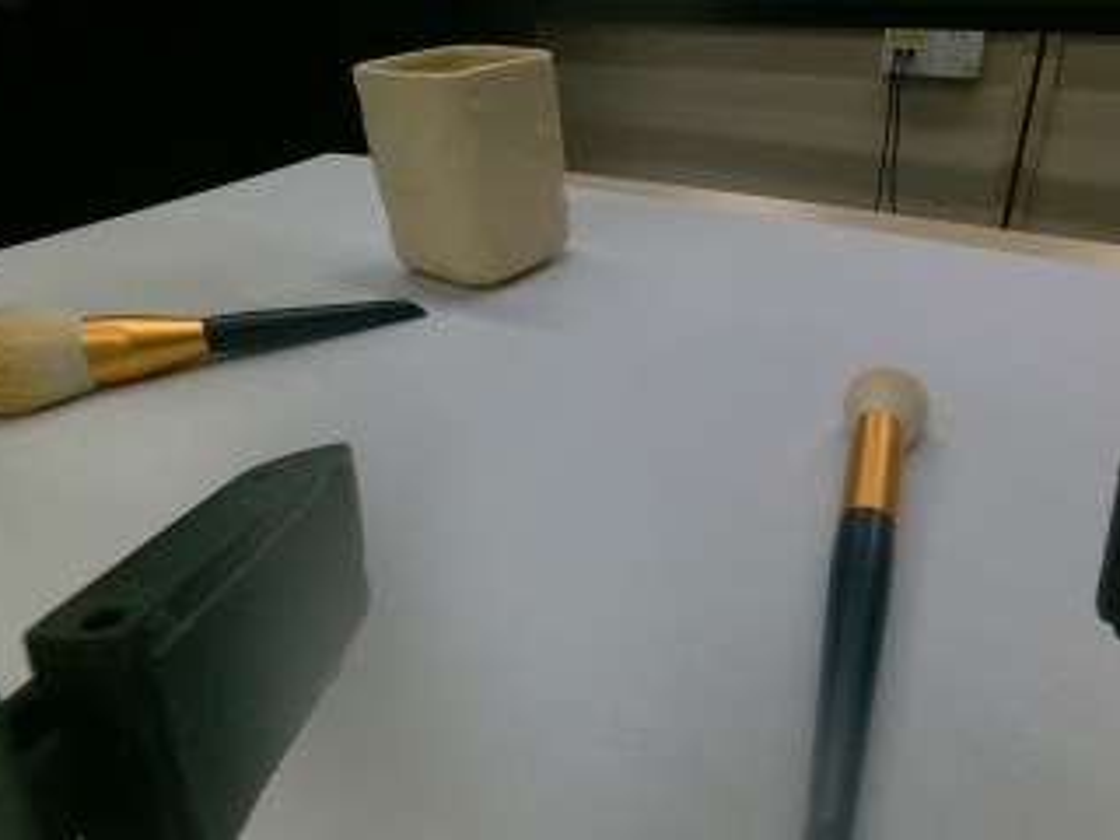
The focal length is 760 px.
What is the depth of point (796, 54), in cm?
144.5
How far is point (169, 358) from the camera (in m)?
0.335
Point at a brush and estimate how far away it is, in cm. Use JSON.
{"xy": [26, 358], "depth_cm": 30.5}
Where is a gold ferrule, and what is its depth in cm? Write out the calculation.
Location: (138, 344)
Edge pixels: (145, 316), (145, 376)
Size in the image = 376 - 316 = 60 px
True size: about 2.6 cm
Depth = focal length * true size / size in the image = 760 * 2.6 / 60 = 32.9 cm
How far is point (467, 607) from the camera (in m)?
0.216
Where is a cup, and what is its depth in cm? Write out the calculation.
Location: (463, 131)
Edge pixels: (379, 179), (562, 152)
Size in the image = sqrt((562 - 379)^2 + (179 - 152)^2) = 185 px
True size: about 9.6 cm
Depth = focal length * true size / size in the image = 760 * 9.6 / 185 = 39.4 cm
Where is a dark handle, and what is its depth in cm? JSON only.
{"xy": [859, 586], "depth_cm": 19.8}
